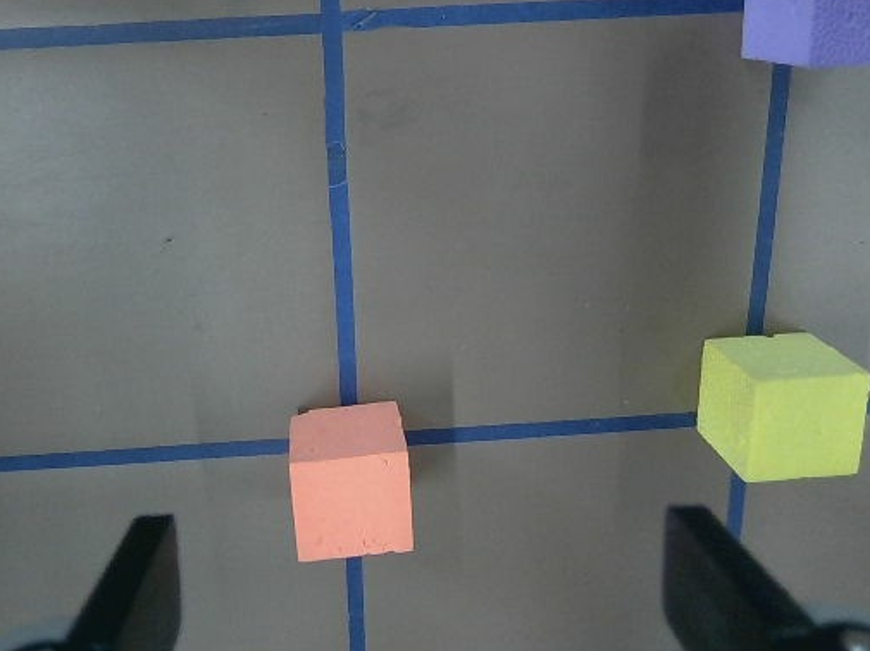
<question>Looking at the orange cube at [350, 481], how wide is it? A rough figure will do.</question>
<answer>0.06 metres.</answer>
